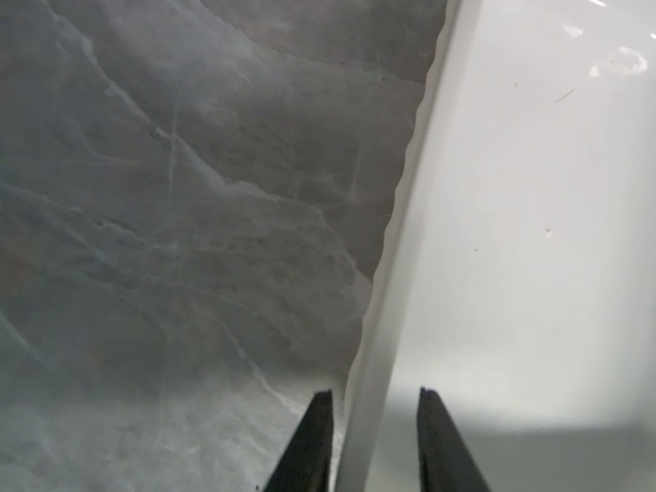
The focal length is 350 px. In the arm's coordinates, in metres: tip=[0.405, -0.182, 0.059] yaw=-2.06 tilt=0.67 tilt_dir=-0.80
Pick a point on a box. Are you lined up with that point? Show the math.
Box: pixel (605, 217)
Spot straight below the gripper: (355, 367)
Gap right in the picture ≈ 0.111 m
Gap up in the picture ≈ 0.055 m
Picture right, in the arm's axes = (cos(yaw), sin(yaw)) = (cos(-2.06), sin(-2.06)) = (-0.470, -0.883)
Picture up, in the arm's axes = (-sin(yaw), cos(yaw)) = (0.883, -0.470)
Move = gap right × picture right + gap up × picture up = 0.111 × (-0.470, -0.883) + 0.055 × (0.883, -0.470) = (-0.004, -0.124) m
Target = tip + move = (0.405, -0.182) + (-0.004, -0.124) = (0.401, -0.306) m
Length of the move = √((-0.004)² + (-0.124)²) = 0.124 m
Lined up (within 0.02 m)? 0.124 ≥ 0.02, so no
